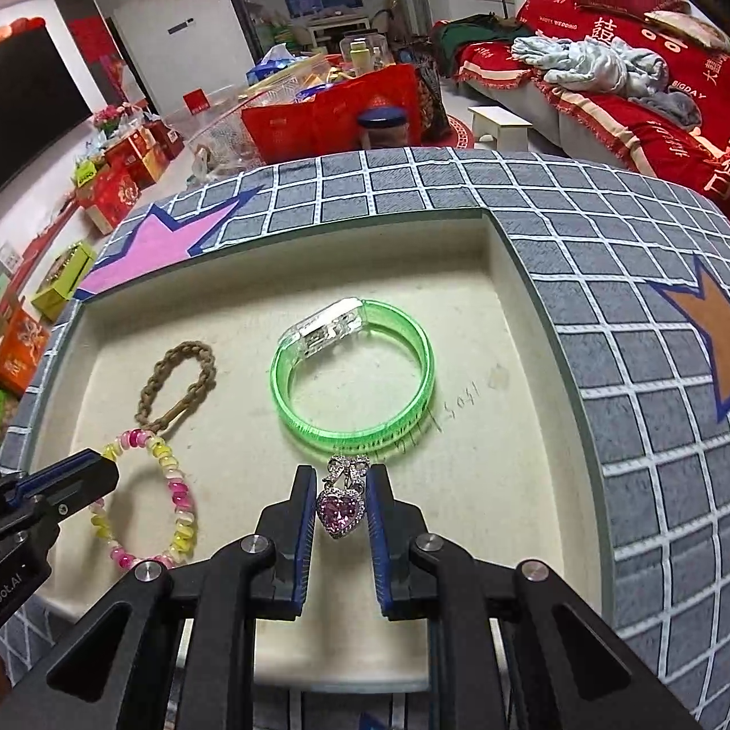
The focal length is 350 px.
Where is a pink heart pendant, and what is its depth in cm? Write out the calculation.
Pixel: (341, 510)
Edge pixels: (337, 539), (347, 456)
Size in the image = √((347 − 337)² + (539 − 456)²) = 84 px
Physical size ≈ 3.0 cm
Depth = focal length × physical size ÷ size in the image = 350 × 3.0 ÷ 84 = 12.5 cm
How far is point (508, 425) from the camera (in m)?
0.14
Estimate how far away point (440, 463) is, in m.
0.14
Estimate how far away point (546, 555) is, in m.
0.11
